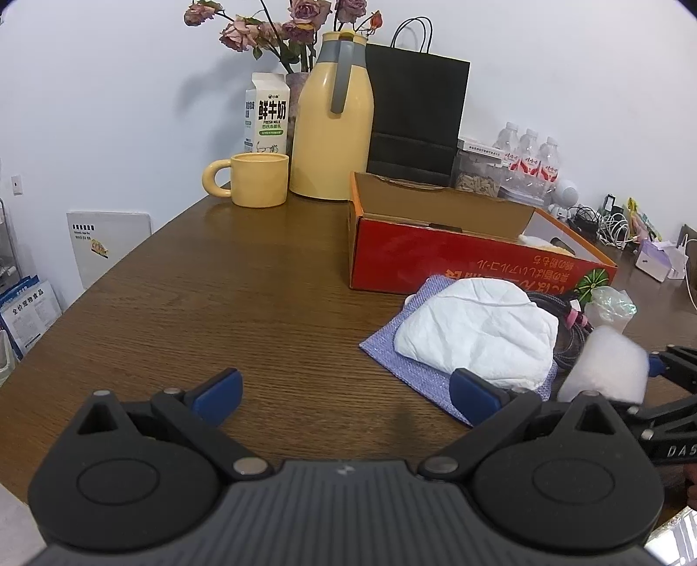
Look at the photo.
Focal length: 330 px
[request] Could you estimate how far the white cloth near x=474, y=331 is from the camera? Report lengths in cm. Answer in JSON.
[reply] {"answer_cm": 20.9}
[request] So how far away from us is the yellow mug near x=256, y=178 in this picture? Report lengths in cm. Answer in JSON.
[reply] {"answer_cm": 46.3}
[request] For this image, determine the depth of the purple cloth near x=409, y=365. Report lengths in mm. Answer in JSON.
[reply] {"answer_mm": 223}
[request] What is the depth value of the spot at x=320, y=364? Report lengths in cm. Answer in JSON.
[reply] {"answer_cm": 22.0}
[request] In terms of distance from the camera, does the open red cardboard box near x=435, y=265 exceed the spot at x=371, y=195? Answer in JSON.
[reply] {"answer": false}
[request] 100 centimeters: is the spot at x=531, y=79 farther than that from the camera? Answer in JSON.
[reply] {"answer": false}
